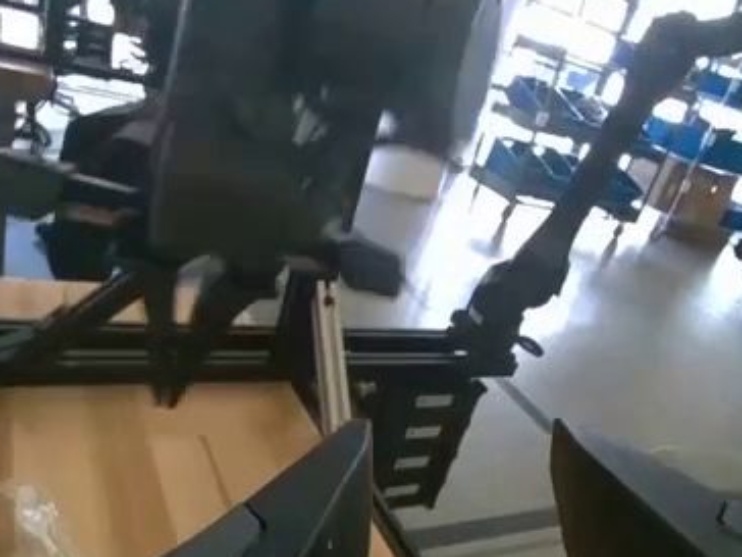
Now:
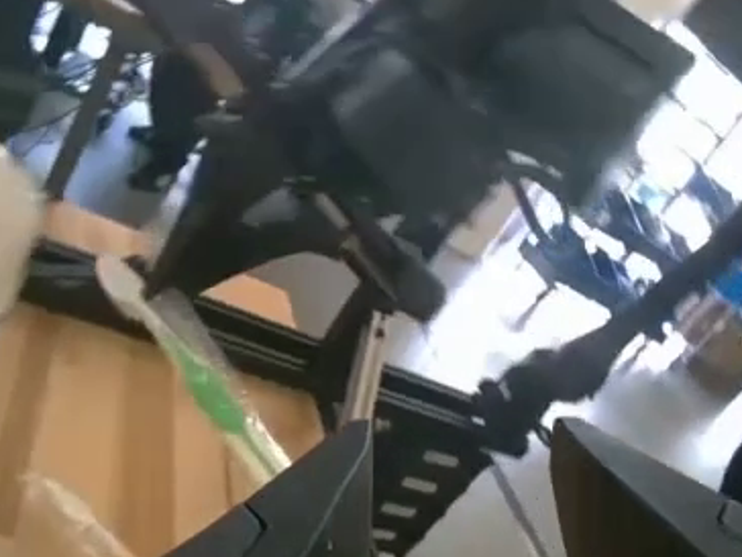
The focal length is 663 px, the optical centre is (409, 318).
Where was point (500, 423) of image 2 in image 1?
[482, 347]
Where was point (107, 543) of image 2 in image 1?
out of view
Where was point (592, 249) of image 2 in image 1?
[540, 152]
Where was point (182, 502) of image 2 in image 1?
[181, 526]
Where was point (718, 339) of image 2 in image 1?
[688, 198]
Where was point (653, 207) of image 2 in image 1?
[586, 90]
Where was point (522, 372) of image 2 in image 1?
[486, 292]
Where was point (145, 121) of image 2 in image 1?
hidden
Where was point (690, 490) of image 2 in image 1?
on the gripper
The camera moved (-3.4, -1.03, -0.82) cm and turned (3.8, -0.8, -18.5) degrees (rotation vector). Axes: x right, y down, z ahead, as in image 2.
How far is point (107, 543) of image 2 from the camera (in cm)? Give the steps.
In image 1: out of view, so can't triangulate
Depth by eye ≈ 37.8 cm
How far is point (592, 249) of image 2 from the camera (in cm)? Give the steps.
In image 1: (540, 152)
Lens distortion: small
Corrected for the turn = (540, 152) rotated by (-3.8, 0.8, 18.5) degrees = (586, 248)
Shift in x = 586 - 592 = -6 px, too small to triangulate
Depth by eye ≈ 489.9 cm
